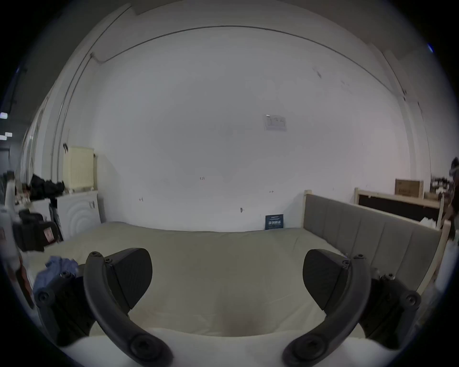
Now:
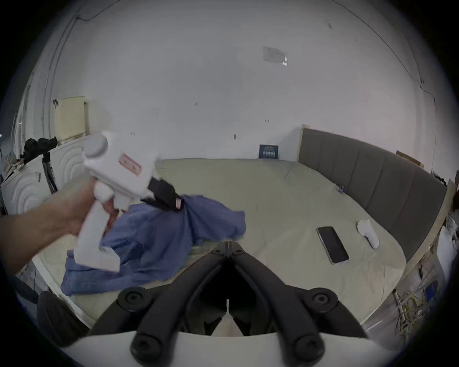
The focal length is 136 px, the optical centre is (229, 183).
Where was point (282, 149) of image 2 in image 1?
[287, 217]
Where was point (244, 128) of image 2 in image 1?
[250, 201]
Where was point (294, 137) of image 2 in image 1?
[298, 203]
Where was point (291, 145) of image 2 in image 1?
[295, 211]
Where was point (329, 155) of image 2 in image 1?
[332, 222]
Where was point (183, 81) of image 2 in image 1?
[190, 154]
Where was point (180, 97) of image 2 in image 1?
[188, 170]
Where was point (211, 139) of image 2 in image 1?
[219, 213]
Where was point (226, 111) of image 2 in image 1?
[232, 186]
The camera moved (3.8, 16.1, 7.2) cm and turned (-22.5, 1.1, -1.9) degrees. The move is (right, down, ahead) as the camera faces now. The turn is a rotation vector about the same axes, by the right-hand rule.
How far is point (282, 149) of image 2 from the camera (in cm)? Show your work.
Match in image 1: (287, 217)
Lens distortion: too large to triangulate
Depth by eye ≈ 114.7 cm
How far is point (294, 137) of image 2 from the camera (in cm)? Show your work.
Match in image 1: (298, 203)
Lens distortion: too large to triangulate
Depth by eye ≈ 109.5 cm
